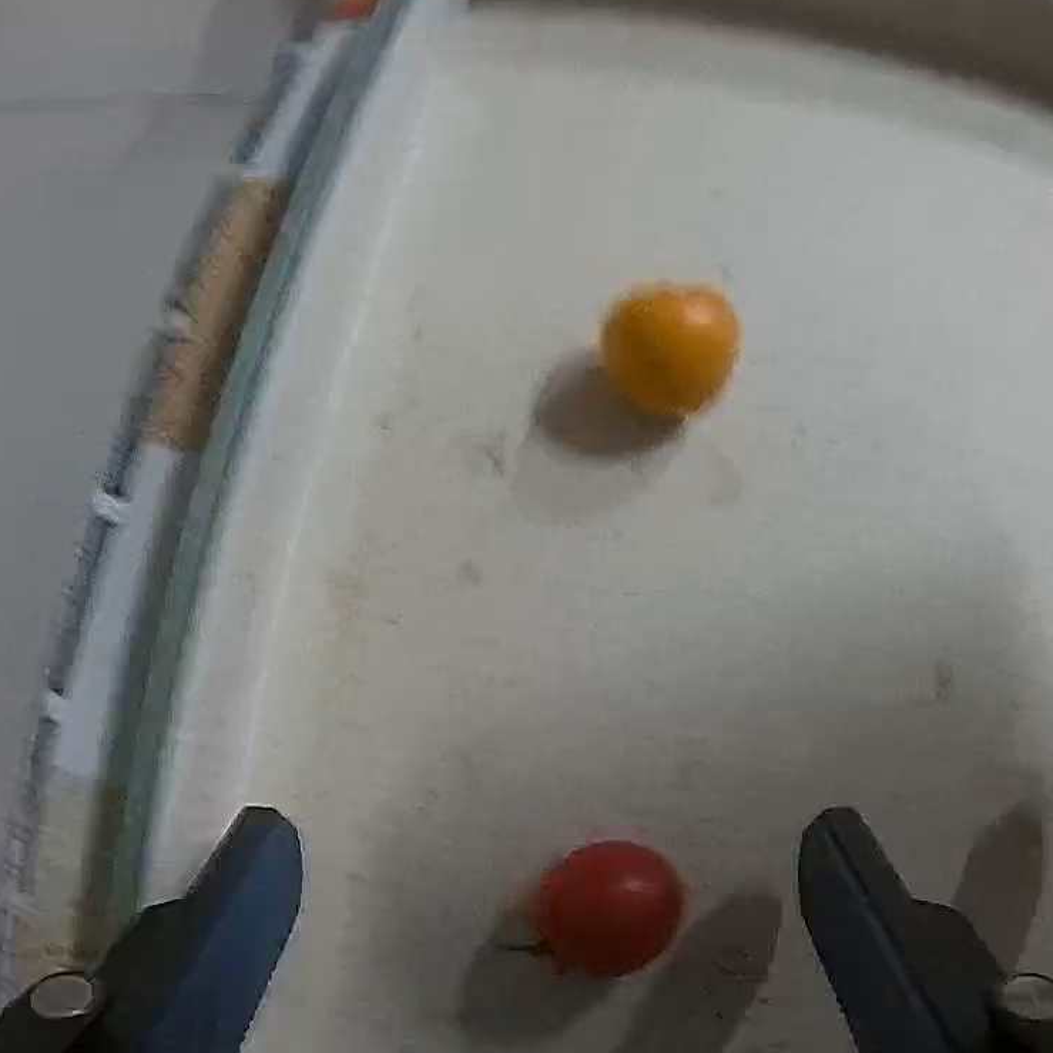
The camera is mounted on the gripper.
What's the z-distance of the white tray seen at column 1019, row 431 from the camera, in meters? 0.146 m
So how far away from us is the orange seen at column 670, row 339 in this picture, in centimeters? 12.9 cm
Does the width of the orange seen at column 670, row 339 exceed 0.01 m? yes
